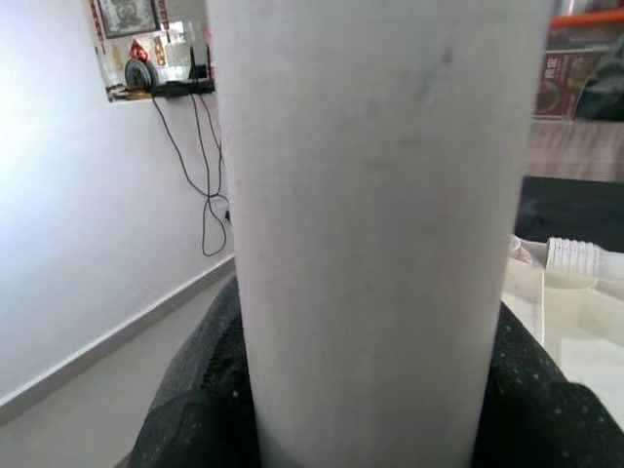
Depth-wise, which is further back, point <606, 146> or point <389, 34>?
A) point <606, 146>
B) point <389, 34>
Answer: A
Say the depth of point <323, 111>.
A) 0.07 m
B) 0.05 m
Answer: B
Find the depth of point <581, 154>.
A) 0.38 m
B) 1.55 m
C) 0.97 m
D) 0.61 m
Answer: C
